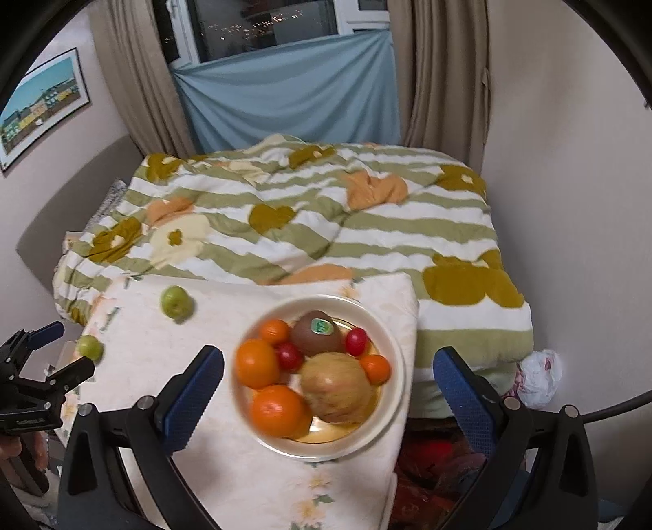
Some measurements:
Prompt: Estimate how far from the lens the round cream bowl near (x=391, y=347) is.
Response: 0.265 meters

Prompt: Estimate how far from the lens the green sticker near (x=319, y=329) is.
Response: 0.274 meters

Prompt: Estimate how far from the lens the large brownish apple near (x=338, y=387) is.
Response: 0.205 meters

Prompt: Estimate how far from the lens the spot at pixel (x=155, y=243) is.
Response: 0.771 meters

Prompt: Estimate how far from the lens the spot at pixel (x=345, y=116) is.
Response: 1.194 meters

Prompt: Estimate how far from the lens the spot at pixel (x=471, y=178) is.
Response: 0.814 meters

